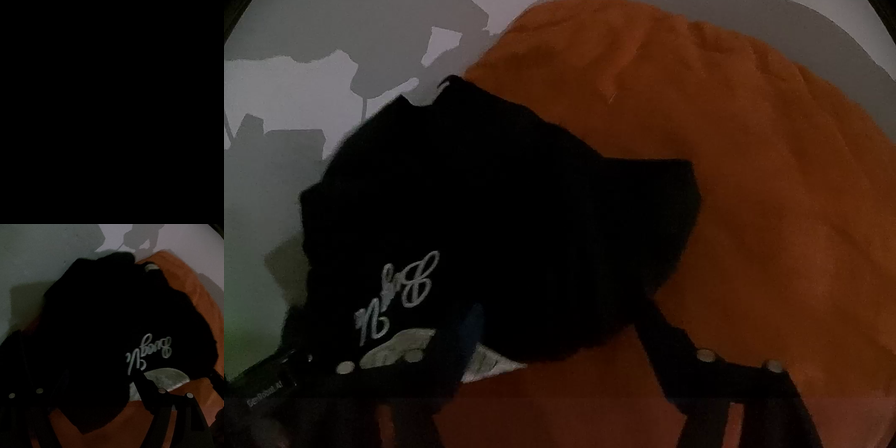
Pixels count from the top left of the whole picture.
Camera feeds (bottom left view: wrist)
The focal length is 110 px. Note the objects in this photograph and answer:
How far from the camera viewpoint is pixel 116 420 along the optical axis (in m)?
0.12

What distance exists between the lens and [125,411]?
12.7cm

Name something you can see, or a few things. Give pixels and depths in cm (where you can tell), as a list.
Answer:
- orange bedcover (205,309)
- crumpled black T-shirt (102,327): 14.8 cm

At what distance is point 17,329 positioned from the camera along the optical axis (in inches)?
5.11

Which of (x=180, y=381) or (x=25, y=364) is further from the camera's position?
(x=180, y=381)

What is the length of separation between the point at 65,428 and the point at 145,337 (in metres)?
0.19

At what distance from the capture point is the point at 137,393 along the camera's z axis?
132 millimetres

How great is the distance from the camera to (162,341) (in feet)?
0.55

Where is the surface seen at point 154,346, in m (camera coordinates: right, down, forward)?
(0.068, 0.016, 0.160)

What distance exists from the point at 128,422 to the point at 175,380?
10.4cm

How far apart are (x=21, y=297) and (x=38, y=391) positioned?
0.465 feet

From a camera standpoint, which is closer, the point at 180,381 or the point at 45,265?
the point at 45,265

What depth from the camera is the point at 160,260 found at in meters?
0.30

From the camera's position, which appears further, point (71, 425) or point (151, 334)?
point (151, 334)

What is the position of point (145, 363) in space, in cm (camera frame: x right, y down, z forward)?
(5.0, 3.9, 14.9)

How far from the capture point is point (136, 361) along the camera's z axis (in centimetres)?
14.6

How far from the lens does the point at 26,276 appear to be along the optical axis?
96 mm
